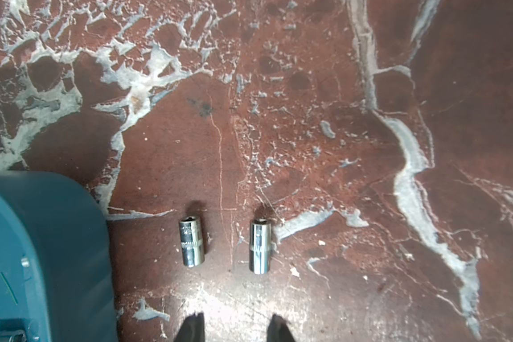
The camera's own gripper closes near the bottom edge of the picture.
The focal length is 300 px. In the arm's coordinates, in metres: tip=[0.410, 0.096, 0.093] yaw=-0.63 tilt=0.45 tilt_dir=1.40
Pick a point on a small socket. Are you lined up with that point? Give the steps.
Small socket: at (190, 225)
Going straight down, the gripper lands at: (261, 252)
Offset right in the image ≈ -0.040 m
Offset up in the image ≈ 0.011 m
Image right, in the arm's axes = (cos(yaw), sin(yaw)) = (cos(-0.63), sin(-0.63)) = (0.808, -0.589)
Image up, in the arm's axes = (-sin(yaw), cos(yaw)) = (0.589, 0.808)
Move = offset right * image right + offset up * image up = -0.040 * (0.808, -0.589) + 0.011 * (0.589, 0.808) = (-0.026, 0.032) m
Goal = tip + move = (0.410, 0.096) + (-0.026, 0.032) = (0.384, 0.128) m
Distance to move = sqrt((-0.026)^2 + 0.032^2) = 0.041 m
Lined up (within 0.02 m)? 0.041 >= 0.02, so no
